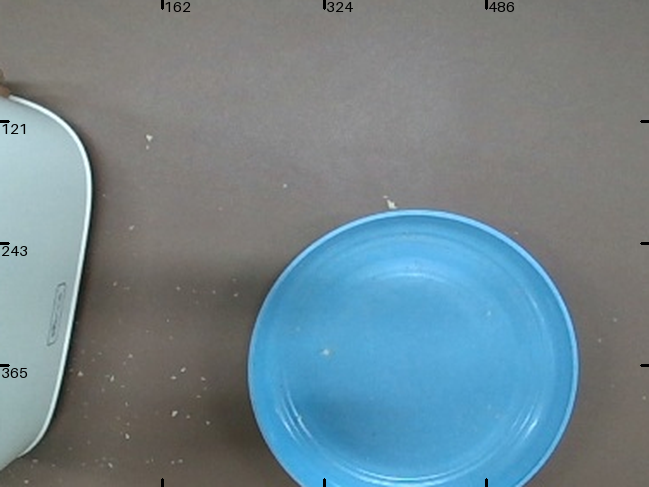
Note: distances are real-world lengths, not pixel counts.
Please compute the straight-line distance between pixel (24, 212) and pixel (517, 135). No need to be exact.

28 cm

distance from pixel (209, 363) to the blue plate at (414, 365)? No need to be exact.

13 cm

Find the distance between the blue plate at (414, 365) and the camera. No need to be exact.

42 cm

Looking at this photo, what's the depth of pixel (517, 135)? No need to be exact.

42 cm

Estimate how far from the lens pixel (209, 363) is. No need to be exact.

43 cm

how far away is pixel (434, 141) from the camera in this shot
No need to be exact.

42 cm

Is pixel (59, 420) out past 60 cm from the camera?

no

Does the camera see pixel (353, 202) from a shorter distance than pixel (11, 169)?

no

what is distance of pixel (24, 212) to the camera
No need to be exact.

32 cm

